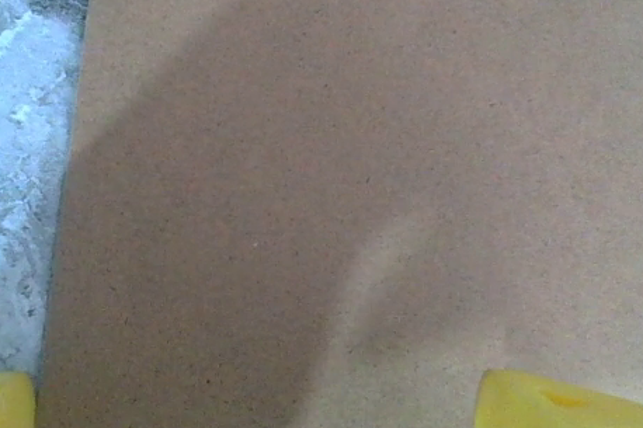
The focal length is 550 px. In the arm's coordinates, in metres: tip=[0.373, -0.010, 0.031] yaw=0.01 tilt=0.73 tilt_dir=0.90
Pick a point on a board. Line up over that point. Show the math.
Board: at (353, 138)
Where the gripper would land: (223, 386)
Offset right in the image ≈ 0.026 m
Offset up in the image ≈ 0.049 m
Image right, in the arm's axes = (cos(yaw), sin(yaw)) = (cos(0.01), sin(0.01)) = (1.000, 0.010)
Image up, in the arm's axes = (-sin(yaw), cos(yaw)) = (-0.010, 1.000)
Move = offset right * image right + offset up * image up = 0.026 * (1.000, 0.010) + 0.049 * (-0.010, 1.000) = (0.026, 0.049) m
Goal = tip + move = (0.373, -0.010) + (0.026, 0.049) = (0.399, 0.039) m
Length of the move = sqrt(0.026^2 + 0.049^2) = 0.055 m
Already lined up (within 0.02 m)? 0.055 >= 0.02, so no
